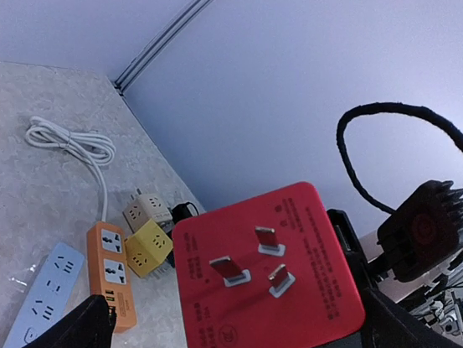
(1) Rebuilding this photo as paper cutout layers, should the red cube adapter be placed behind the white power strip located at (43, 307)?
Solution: no
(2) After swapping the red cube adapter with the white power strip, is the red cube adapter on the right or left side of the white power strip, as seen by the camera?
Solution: left
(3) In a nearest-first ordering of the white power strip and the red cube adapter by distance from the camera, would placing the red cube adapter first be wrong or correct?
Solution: correct
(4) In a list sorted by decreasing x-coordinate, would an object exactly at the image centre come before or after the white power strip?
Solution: before
